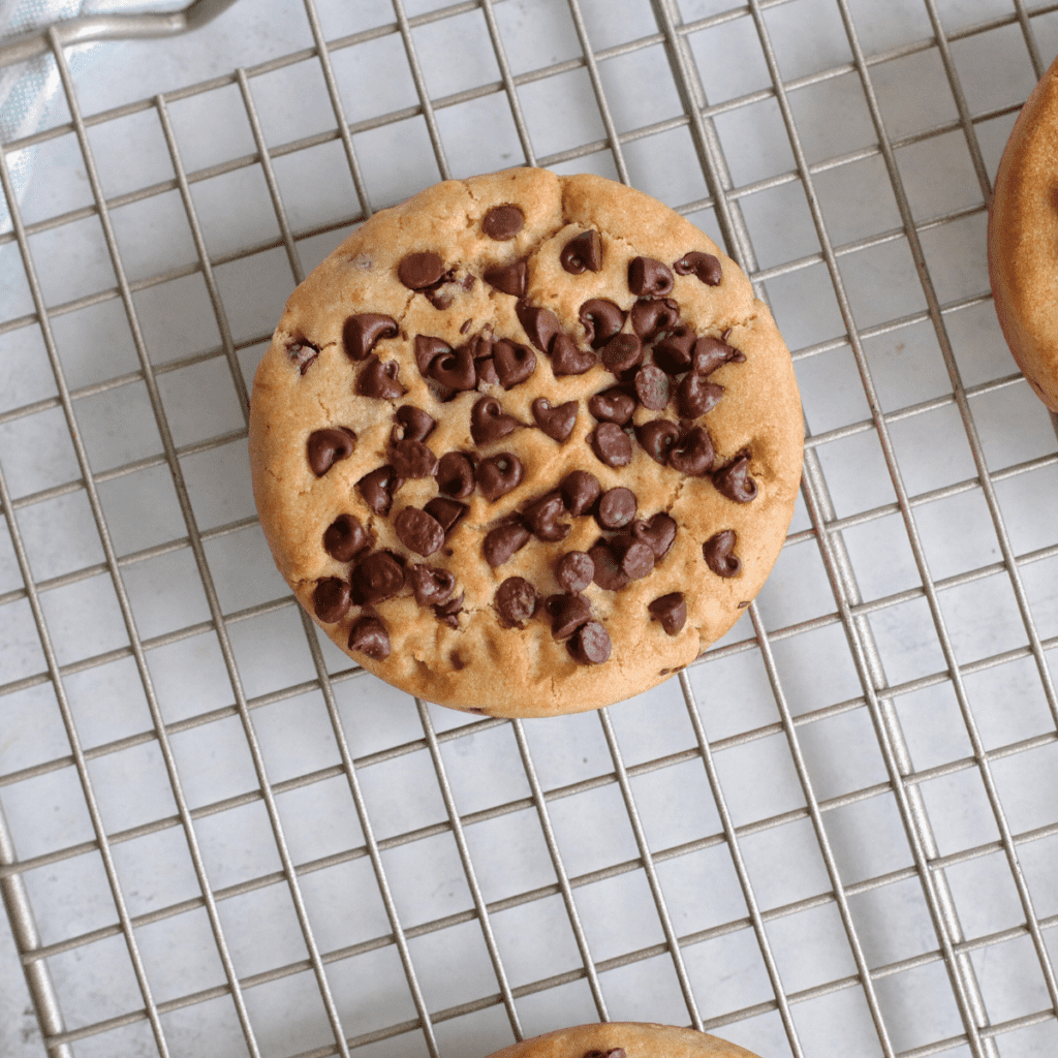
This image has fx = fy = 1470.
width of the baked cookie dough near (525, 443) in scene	91mm
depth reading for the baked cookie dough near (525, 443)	242mm
